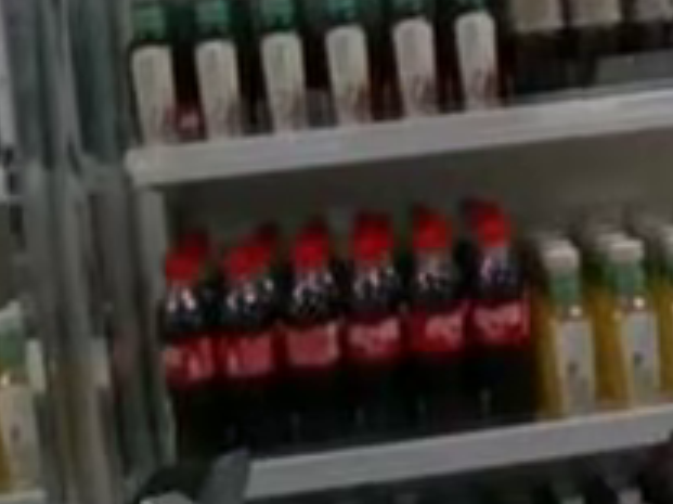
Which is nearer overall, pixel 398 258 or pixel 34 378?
pixel 34 378

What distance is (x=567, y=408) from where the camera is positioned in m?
1.211

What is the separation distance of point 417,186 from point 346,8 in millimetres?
363

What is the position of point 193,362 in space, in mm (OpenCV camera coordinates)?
(-155, 122, 1220)

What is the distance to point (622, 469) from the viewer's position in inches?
55.05

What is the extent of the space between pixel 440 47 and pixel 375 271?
27.3cm

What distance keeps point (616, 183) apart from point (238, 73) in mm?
593

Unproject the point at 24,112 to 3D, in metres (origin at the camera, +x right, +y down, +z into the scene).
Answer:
(-0.305, -0.139, 1.097)

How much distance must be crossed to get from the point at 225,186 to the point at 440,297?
429 millimetres

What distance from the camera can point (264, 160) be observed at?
1212 millimetres

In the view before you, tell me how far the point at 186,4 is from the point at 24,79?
0.781ft

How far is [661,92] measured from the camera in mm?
1201

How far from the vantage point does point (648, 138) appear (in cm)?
152.5

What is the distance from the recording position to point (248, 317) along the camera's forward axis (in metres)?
1.228

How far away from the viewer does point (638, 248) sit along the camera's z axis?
1207 mm

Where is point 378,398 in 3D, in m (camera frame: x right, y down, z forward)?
(0.051, 0.165, 1.225)

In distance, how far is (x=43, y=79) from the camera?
43.28 inches

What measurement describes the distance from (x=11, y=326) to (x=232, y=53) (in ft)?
1.291

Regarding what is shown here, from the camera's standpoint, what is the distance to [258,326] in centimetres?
122.8
